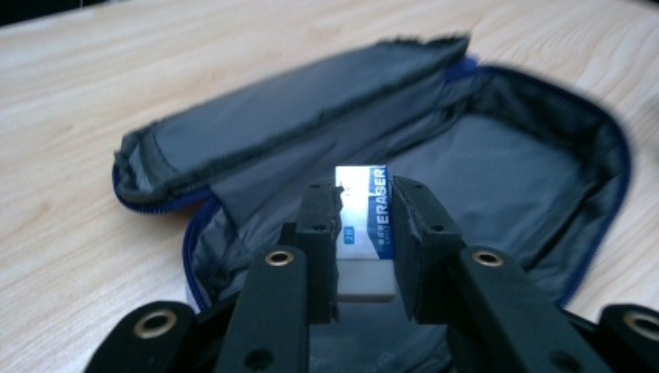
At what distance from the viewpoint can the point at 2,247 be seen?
0.172 metres

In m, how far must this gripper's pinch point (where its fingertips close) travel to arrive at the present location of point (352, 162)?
0.084

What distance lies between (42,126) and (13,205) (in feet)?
0.224

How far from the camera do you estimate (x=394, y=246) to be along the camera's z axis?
9.6 cm

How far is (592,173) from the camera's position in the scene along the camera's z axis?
0.172 m

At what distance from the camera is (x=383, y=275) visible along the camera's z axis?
0.092 metres

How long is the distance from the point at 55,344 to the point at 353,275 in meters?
0.142

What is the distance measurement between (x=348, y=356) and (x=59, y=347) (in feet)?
0.406

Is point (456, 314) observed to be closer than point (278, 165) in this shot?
Yes

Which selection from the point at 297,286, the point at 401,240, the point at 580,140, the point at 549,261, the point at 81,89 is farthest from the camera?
the point at 81,89

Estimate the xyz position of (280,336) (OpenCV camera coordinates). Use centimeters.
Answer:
(-0.8, 2.3, 5.1)

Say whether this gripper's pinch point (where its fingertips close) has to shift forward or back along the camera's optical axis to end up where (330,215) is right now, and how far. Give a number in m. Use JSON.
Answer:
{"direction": "back", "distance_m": 0.029}

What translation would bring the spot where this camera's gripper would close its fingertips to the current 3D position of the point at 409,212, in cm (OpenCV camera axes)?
(1.0, -0.1, -2.9)

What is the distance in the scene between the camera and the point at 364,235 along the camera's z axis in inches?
3.89

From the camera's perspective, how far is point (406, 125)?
0.203 meters

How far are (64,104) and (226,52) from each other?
0.126m

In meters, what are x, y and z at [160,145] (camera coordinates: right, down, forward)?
(-0.089, -0.022, 0.178)

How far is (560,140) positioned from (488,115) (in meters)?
0.045

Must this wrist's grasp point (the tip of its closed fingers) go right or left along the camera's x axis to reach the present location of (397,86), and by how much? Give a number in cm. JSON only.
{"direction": "right", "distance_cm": 2.7}

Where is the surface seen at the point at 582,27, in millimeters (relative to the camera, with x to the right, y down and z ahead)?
(244, -155, 324)

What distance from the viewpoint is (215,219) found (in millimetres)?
153

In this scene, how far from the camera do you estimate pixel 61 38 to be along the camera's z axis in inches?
11.75

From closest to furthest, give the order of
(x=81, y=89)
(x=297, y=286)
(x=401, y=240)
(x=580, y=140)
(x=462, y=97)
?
(x=297, y=286), (x=401, y=240), (x=580, y=140), (x=462, y=97), (x=81, y=89)

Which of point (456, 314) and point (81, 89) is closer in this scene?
point (456, 314)

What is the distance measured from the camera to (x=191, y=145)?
0.563ft

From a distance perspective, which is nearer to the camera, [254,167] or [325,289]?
[325,289]

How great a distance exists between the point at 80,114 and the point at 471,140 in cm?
26.8
